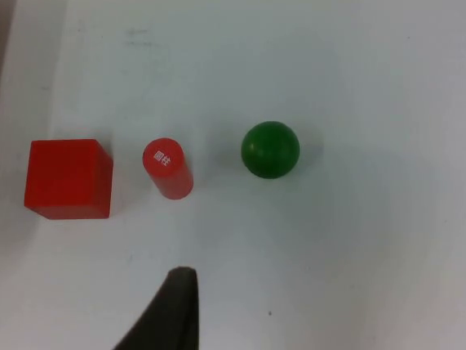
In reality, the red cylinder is one inch wide.
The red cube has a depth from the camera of fourteen inches.
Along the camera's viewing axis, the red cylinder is thirteen inches out.
